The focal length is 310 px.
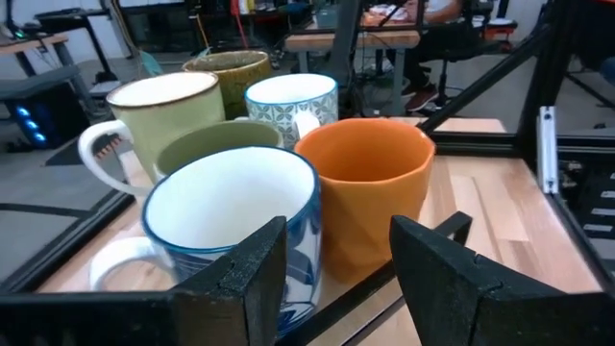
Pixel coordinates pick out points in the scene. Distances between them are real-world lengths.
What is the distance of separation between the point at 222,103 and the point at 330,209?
17.6 centimetres

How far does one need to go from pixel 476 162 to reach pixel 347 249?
52.5 cm

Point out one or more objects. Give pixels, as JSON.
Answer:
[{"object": "white mug", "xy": [231, 221]}, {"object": "orange mug", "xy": [365, 183]}]

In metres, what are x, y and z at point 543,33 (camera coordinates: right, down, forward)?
(0.376, -0.229, 0.496)

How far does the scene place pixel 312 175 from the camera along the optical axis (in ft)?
0.51

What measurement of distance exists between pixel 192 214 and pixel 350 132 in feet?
0.42

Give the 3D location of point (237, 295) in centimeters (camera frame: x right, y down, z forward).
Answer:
(-1.3, 2.2, 5.7)

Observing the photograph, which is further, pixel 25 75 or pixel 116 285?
pixel 25 75

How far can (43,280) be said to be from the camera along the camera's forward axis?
453 mm

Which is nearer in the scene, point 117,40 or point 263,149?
point 263,149

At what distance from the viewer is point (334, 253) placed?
0.665 ft

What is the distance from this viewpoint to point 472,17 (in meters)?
1.87

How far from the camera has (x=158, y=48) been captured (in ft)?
16.91

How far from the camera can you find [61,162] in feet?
9.01

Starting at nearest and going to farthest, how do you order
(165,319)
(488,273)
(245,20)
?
(165,319), (488,273), (245,20)

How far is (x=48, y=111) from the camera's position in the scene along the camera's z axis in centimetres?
289.9

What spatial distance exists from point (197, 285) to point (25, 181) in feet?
11.09

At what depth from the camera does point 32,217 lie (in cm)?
214.7
